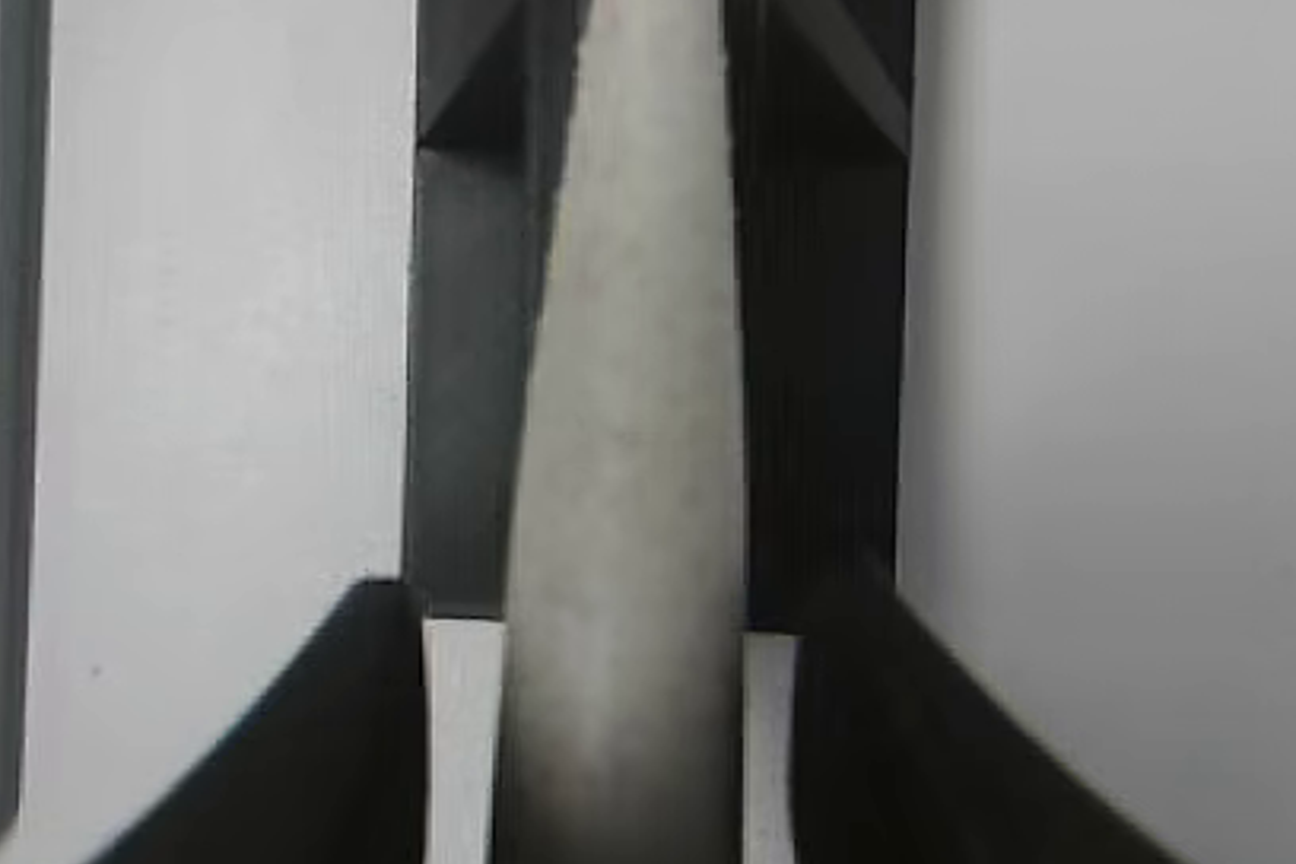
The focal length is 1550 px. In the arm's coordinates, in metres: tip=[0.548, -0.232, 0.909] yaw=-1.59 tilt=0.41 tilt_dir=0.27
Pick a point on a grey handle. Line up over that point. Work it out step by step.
Grey handle: pixel (624, 468)
Where the gripper would land: (614, 701)
Offset right in the image: about 0.003 m
Offset up in the image: about 0.020 m
Image right, in the arm's axes = (cos(yaw), sin(yaw)) = (cos(-1.59), sin(-1.59)) = (-0.019, -1.000)
Image up, in the arm's axes = (-sin(yaw), cos(yaw)) = (1.000, -0.019)
Move = offset right * image right + offset up * image up = 0.003 * (-0.019, -1.000) + 0.020 * (1.000, -0.019) = (0.020, -0.003) m
New position = tip + move = (0.548, -0.232) + (0.020, -0.003) = (0.568, -0.235) m
Distance to move = sqrt(0.020^2 + (-0.003)^2) = 0.02022 m
Lined up before the move (within 0.02 m)? 0.02022 >= 0.02, so no
